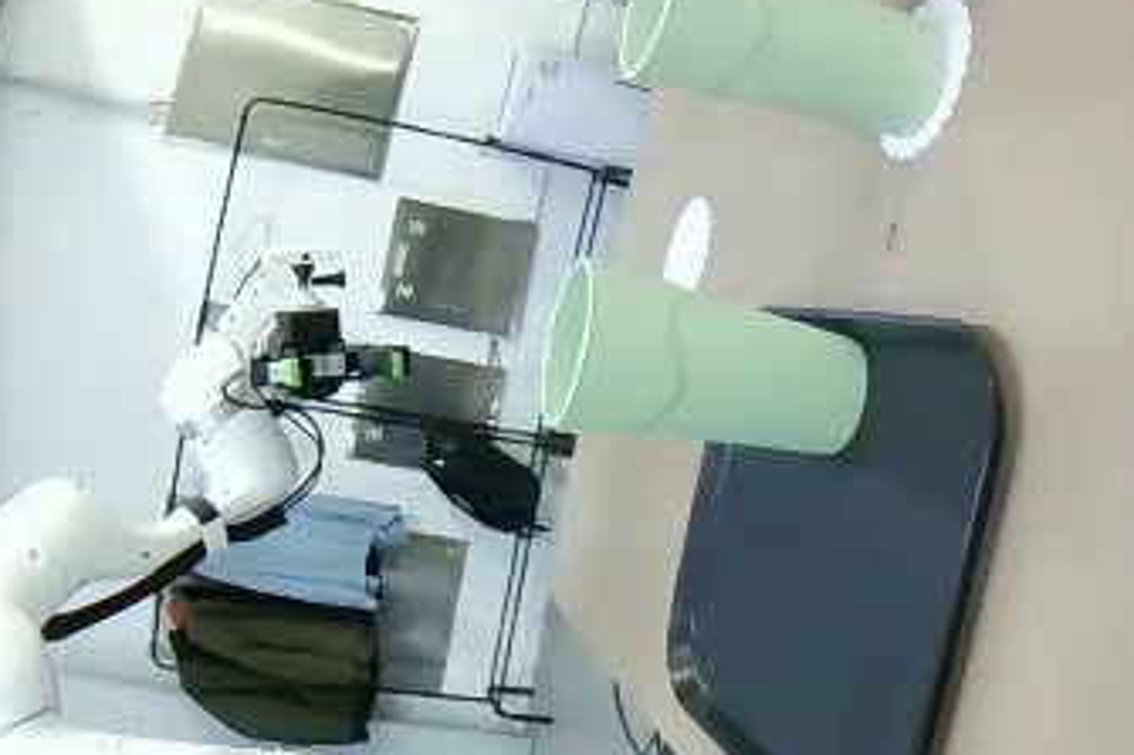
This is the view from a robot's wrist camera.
width of the cup located at 658,360? No need to be exact.
=> 3 in
What is the real-world size of the cup located at 658,360 at its longest? No need to be exact.
=> 7 in
Checking: how far is the cup located at 658,360 from my camera right now? No need to be exact.
=> 23 in
